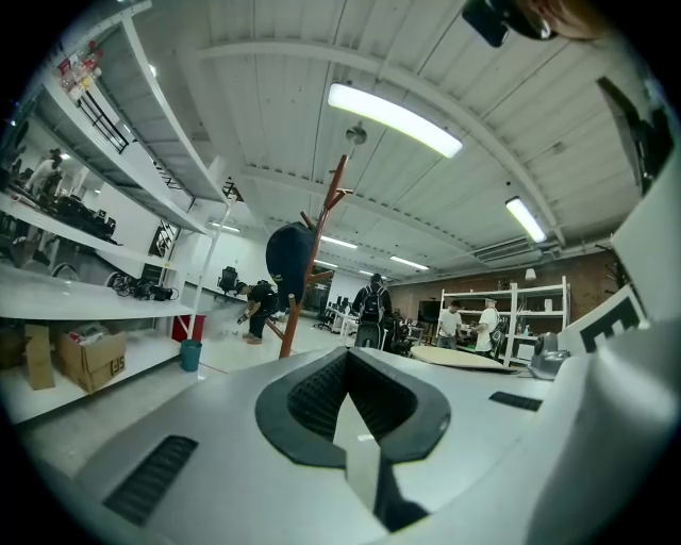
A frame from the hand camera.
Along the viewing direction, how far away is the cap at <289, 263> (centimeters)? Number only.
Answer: 45.7
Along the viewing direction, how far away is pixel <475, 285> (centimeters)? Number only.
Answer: 331.9
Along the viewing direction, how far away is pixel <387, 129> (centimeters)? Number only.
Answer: 130.7
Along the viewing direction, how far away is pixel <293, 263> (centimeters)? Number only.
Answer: 45.9
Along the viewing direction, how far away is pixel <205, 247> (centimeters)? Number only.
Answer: 407.0
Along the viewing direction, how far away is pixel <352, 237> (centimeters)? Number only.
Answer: 418.1
